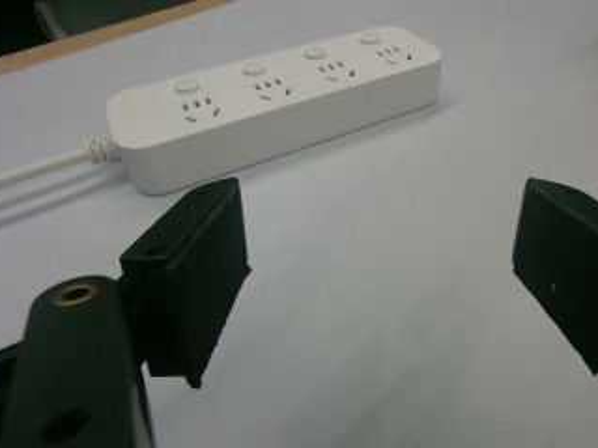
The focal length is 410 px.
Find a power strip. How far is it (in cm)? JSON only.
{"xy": [206, 122], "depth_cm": 21.6}
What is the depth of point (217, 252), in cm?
9.0
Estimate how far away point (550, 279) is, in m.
0.093
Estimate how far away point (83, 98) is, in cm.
30.1
